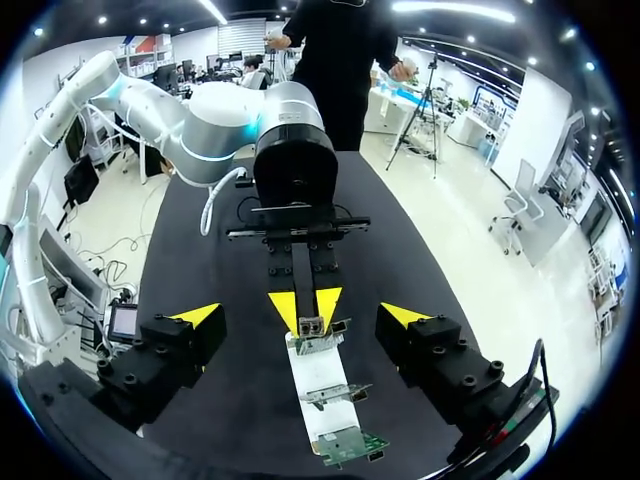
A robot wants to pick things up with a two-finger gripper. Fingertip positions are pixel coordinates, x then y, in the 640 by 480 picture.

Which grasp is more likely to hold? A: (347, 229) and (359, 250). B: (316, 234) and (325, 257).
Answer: A

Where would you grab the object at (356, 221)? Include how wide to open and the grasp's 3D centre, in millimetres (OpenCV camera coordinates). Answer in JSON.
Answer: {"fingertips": [[348, 229], [357, 251]], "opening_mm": 30, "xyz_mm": [46, 6, 217]}

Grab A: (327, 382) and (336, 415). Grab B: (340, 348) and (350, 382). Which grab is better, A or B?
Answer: A

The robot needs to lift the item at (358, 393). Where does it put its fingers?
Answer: [[329, 384], [343, 411]]

